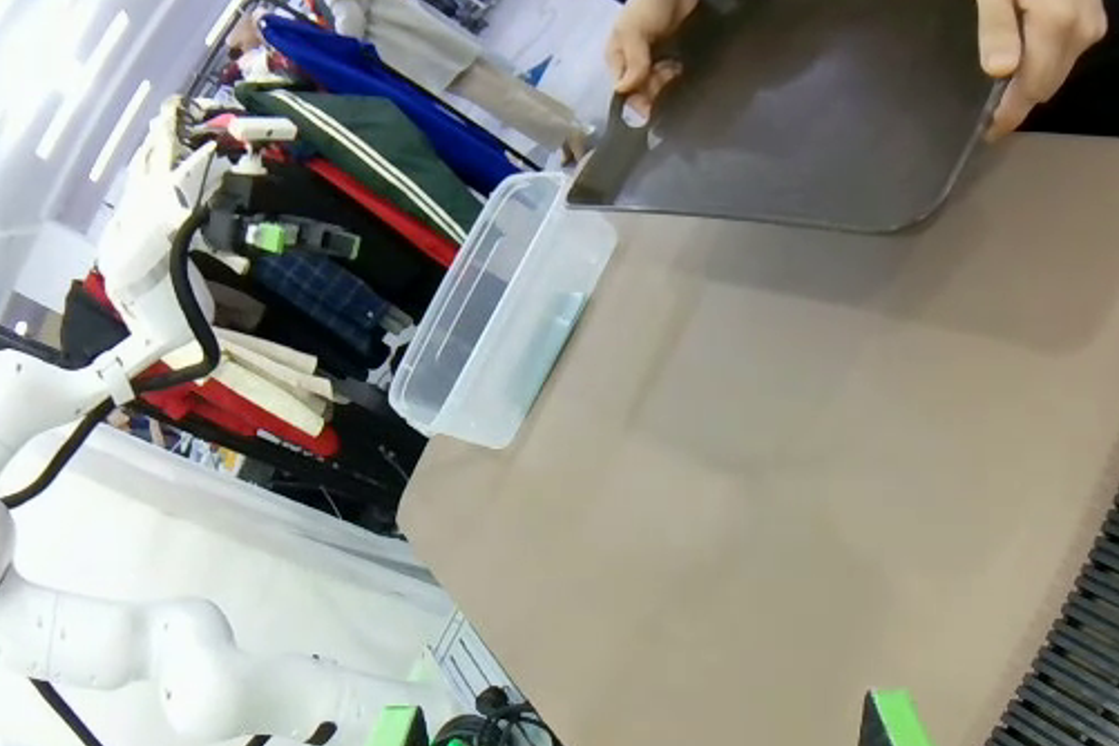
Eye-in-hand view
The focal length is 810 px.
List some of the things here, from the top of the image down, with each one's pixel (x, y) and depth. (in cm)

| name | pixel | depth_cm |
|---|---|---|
| blue garment | [342, 65] | 175.1 |
| dark green jacket | [367, 137] | 160.3 |
| clear plastic bin | [514, 293] | 83.2 |
| blue garment | [338, 300] | 176.2 |

